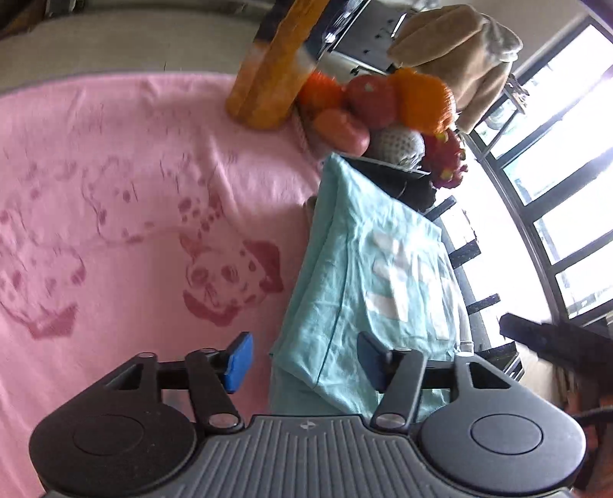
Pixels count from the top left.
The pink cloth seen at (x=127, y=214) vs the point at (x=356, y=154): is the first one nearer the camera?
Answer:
yep
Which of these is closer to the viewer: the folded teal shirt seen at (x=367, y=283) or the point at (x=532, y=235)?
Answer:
the folded teal shirt seen at (x=367, y=283)
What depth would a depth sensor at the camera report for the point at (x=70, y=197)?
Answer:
about 192 millimeters
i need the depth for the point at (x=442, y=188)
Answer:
about 494 millimeters
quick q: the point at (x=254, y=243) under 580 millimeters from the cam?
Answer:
yep
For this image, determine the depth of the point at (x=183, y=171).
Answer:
about 265 millimeters
